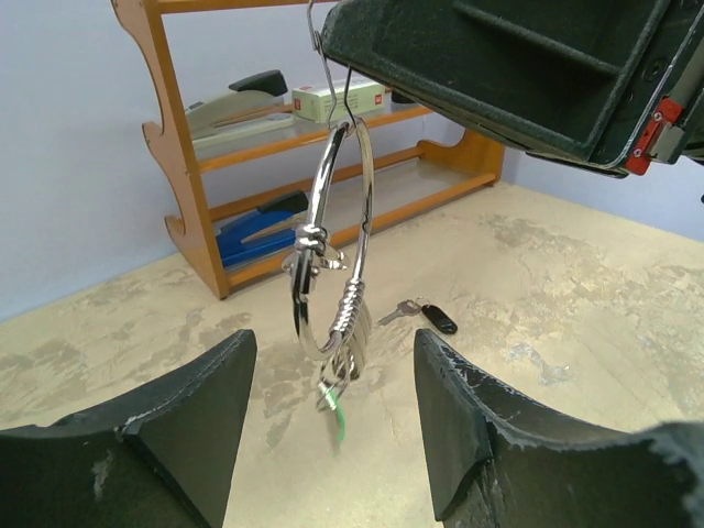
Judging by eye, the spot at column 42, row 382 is 39.5 centimetres from the camera.
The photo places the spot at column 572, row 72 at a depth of 12.1 centimetres.
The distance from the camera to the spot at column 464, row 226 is 61.3 centimetres.
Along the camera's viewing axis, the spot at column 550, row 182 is 70.8 centimetres out.
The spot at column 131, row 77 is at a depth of 49.7 centimetres.
